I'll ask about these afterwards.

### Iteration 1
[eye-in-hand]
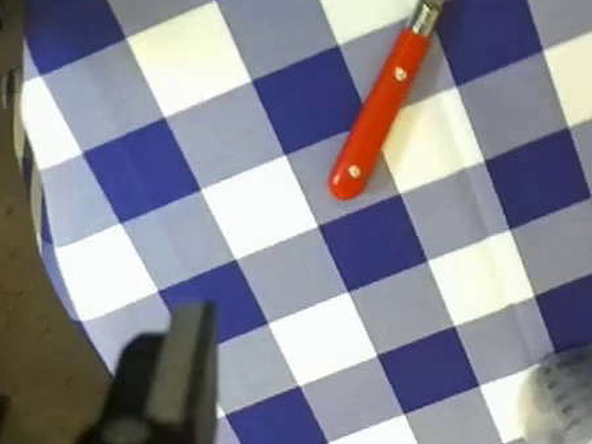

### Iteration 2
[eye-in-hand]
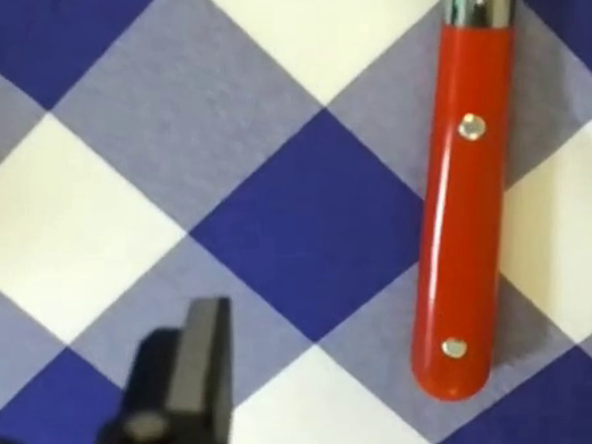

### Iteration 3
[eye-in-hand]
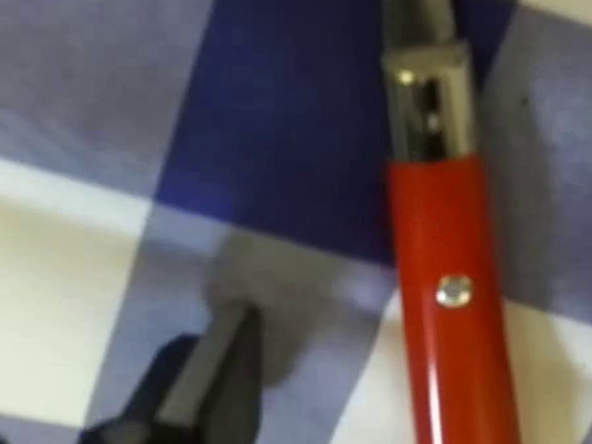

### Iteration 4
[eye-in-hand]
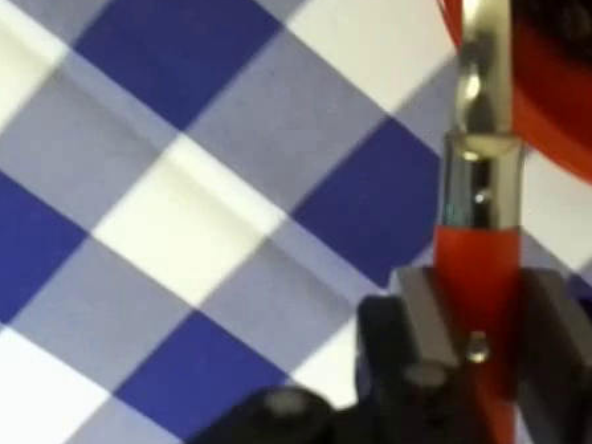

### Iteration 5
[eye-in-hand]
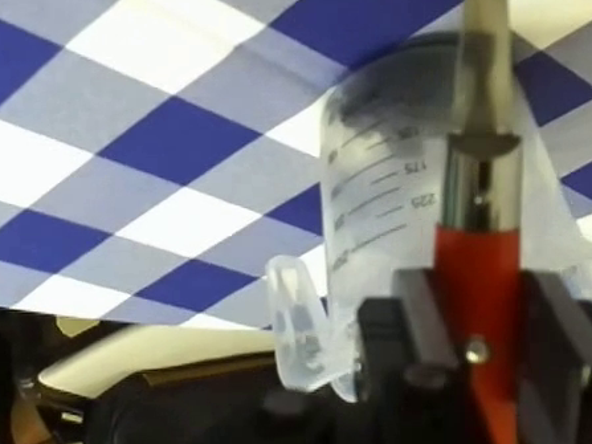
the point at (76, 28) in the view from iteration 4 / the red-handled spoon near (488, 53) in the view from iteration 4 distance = 15.1 centimeters
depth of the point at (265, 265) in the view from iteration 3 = 15.6 centimeters
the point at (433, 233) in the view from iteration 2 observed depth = 21.1 centimeters
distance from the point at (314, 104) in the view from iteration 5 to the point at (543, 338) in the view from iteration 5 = 19.7 centimeters
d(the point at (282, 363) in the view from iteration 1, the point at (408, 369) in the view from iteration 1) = 6.9 centimeters
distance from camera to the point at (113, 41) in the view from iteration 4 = 27.4 centimeters
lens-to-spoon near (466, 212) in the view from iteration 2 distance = 20.7 centimeters
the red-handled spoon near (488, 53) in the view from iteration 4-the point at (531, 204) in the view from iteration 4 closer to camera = the red-handled spoon near (488, 53) in the view from iteration 4
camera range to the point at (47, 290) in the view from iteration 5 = 43.9 centimeters
